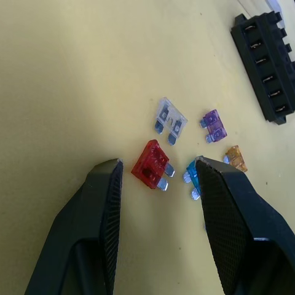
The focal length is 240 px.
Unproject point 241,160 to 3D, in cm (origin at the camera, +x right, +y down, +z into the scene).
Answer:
(6.4, 0.9, 16.7)

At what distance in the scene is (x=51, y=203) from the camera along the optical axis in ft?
0.251

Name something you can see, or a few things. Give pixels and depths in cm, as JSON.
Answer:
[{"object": "blue fuse", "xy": [191, 175], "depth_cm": 12.6}, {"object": "fuse box", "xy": [270, 66], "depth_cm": 21.8}, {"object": "red fuse", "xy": [152, 165], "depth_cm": 10.6}]

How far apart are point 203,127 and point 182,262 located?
0.256ft

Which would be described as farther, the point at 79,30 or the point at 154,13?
the point at 154,13

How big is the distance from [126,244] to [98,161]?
3.3cm

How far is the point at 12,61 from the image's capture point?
3.09 inches

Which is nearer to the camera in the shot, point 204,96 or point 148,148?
point 148,148

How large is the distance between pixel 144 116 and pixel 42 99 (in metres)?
0.047

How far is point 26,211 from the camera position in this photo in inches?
2.81

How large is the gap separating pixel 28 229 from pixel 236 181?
64mm

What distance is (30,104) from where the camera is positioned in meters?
0.079

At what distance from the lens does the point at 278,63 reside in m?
0.217

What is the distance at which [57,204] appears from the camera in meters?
0.078

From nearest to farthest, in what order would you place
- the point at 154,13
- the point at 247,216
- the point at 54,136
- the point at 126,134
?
the point at 247,216, the point at 54,136, the point at 126,134, the point at 154,13

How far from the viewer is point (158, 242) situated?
101 mm

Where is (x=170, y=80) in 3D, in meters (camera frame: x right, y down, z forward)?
(0.013, -0.038, 0.136)

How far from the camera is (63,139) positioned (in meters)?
0.085
